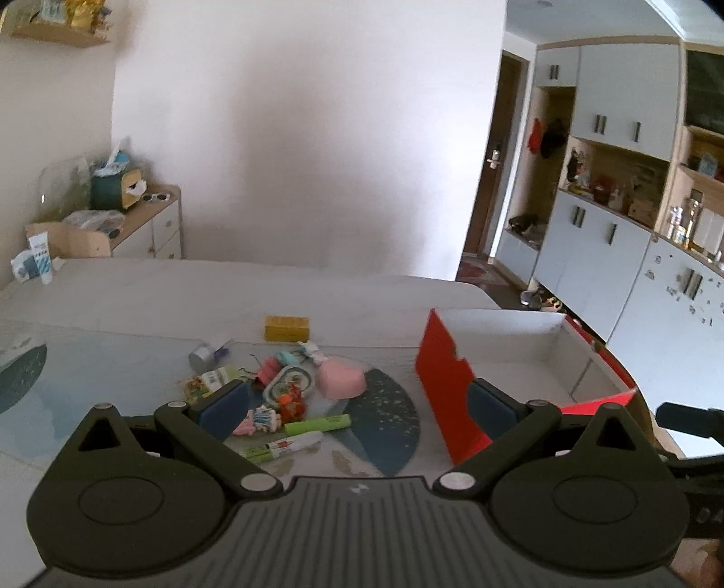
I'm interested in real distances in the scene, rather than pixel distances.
Please give distance of point (x=195, y=47) from point (x=626, y=240). A rough figure will do. Tell me briefly.
Answer: I get 249 cm.
Which is closest to the camera between point (x=195, y=381) and point (x=349, y=52)? Tell me briefly.
Answer: It looks like point (x=195, y=381) is nearer.
Camera-to-point (x=195, y=47) range? A rough figure will do. Tell me briefly.
Answer: Depth: 92 cm.
Is it point (x=626, y=240) or point (x=359, y=50) that's closer to the camera? Tell me briefly.
Answer: Point (x=359, y=50) is nearer.
Find the distance between point (x=363, y=181) and the camera. A rough figure will do. Tell me briefly.
Answer: Roughly 132 cm.
Camera distance of point (x=299, y=386)? A rough figure will do. Tell me briefly.
Answer: About 43 cm from the camera.
